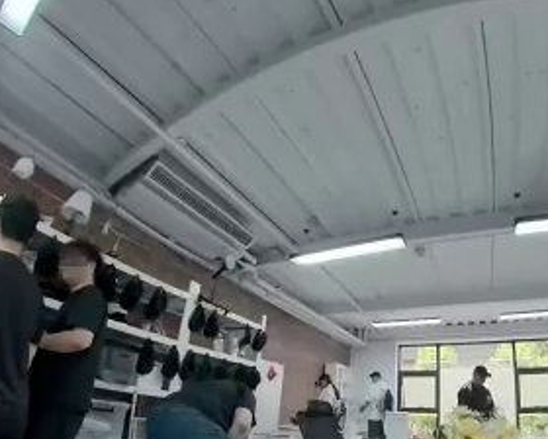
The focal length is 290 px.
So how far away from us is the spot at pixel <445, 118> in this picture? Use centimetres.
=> 190.5 centimetres
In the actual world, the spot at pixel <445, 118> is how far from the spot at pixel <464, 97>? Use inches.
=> 8.3 inches
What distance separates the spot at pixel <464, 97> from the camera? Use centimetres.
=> 173.1 centimetres
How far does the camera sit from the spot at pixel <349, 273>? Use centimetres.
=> 404.6 centimetres
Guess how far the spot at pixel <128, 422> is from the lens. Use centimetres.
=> 181.4 centimetres
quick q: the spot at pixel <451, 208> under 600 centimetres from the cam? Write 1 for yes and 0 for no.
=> 1
